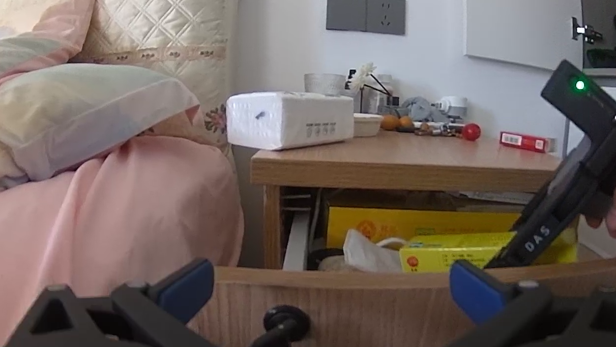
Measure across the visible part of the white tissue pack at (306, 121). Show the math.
Actual size ≈ 15.9 cm
Opposite edges: (226, 121), (354, 121)
Size in the image = 354 - 226 = 128 px
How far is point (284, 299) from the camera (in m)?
0.169
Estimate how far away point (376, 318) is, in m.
0.172
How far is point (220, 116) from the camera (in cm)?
64.5
